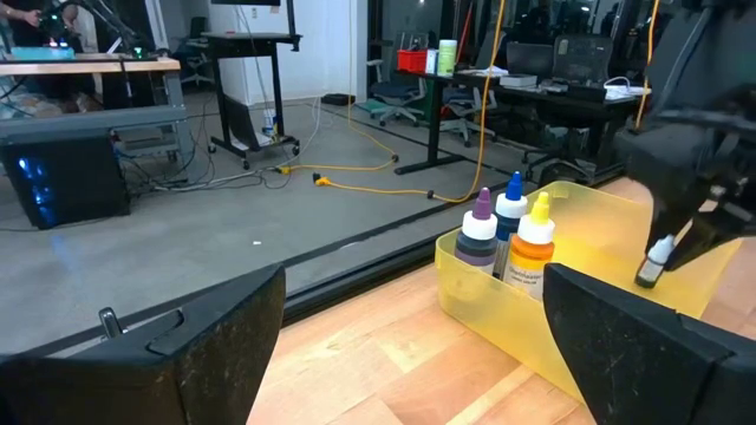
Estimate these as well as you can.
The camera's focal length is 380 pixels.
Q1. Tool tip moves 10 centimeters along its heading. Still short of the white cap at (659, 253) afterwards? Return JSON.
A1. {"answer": true}

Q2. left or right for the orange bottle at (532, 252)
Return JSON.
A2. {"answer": "right"}

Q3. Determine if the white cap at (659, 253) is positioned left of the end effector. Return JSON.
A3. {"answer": false}

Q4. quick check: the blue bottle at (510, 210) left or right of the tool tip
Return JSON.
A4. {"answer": "right"}

